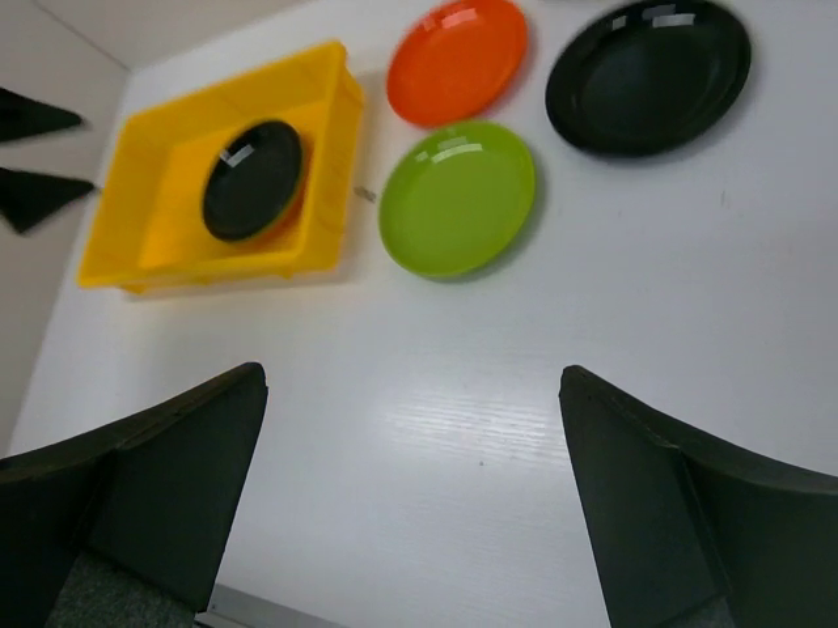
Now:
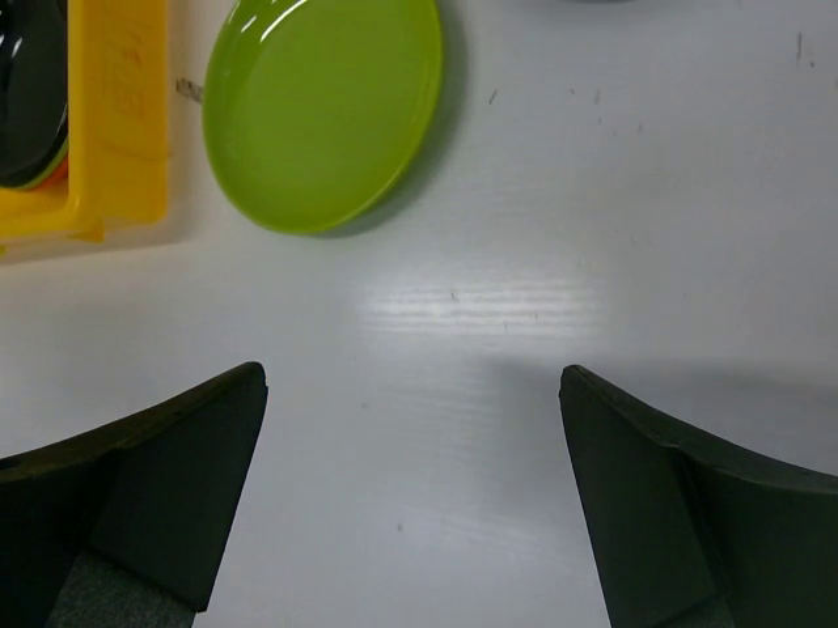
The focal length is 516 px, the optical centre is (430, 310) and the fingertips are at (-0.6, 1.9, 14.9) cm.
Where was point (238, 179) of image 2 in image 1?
[397, 246]
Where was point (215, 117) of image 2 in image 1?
[388, 207]
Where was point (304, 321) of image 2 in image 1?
[425, 335]
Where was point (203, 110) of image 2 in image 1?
[380, 204]
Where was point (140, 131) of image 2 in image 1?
[333, 215]
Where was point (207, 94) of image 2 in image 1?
[385, 194]
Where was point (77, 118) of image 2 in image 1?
[310, 201]
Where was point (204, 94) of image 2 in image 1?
[382, 194]
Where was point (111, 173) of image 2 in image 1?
[318, 236]
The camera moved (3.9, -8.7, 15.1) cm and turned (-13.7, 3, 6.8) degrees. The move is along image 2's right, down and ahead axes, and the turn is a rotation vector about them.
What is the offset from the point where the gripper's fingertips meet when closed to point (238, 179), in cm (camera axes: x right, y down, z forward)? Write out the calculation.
In image 1: (397, 246)
Lens distortion: small
Corrected for the turn = (397, 246) rotated by (13.7, -3, -6.8) degrees = (351, 120)
Disparity in x = 351 − 238 = 113 px
Pixels from centre = 351 − 430 = -79 px
Depth = (focal length × move right − pixels from centre × move ahead) ÷ disparity = (516 × 3.9 − (-79) × 15.1) ÷ 113 = (2012.4 − (-1192.9)) ÷ 113 = 3205.3 ÷ 113 = 28.4 cm
Right of the camera = (x − centre x) × depth ÷ focal length = (238 − 430) × 28.4 ÷ 516 = -10.6 cm
Down from the camera = (y − centre y) × depth ÷ focal length = (179 − 310) × 28.4 ÷ 516 = -7.2 cm
From the fingertips = (right, down, depth) − fingertips = (-10.6, -7.2, 28.4) − (-0.6, 1.9, 14.9) = (-10.0, -9.1, 13.5) cm
Between the fingers? no
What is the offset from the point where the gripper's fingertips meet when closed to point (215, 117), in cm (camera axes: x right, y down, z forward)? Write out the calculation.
In image 1: (388, 207)
Lens distortion: small
Corrected for the turn = (388, 207) rotated by (13.7, -3, -6.8) degrees = (335, 77)
Disparity in x = 335 − 215 = 120 px
Pixels from centre = 335 − 430 = -95 px
Depth = (focal length × move right − pixels from centre × move ahead) ÷ disparity = (516 × 3.9 − (-95) × 15.1) ÷ 120 = (2012.4 − (-1434.5)) ÷ 120 = 3446.9 ÷ 120 = 28.7 cm
Right of the camera ≈ -12.1 cm
Down from the camera ≈ -10.9 cm
From the fingertips = (right, down, depth) − fingertips = (-12.1, -10.9, 28.7) − (-0.6, 1.9, 14.9) = (-11.5, -12.8, 13.8) cm
Between the fingers? no
